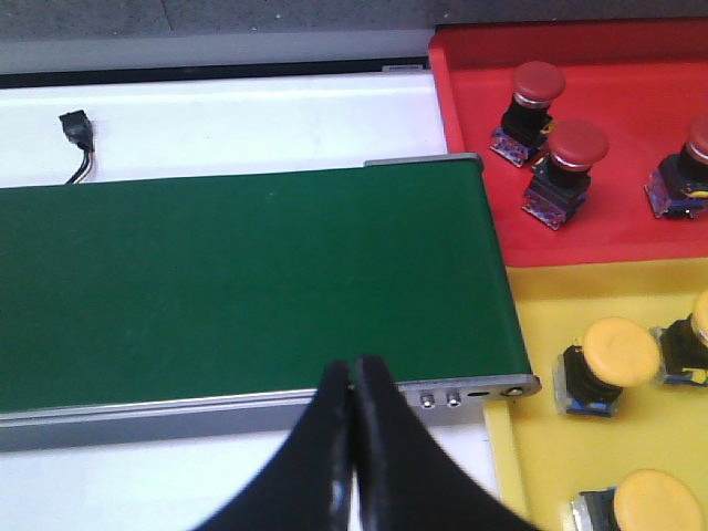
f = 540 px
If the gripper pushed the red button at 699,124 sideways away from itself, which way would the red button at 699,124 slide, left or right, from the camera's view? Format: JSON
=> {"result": "right"}
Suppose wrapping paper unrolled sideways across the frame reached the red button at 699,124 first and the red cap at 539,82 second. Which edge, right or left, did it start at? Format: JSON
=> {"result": "right"}
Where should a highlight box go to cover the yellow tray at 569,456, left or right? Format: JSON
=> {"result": "right"}
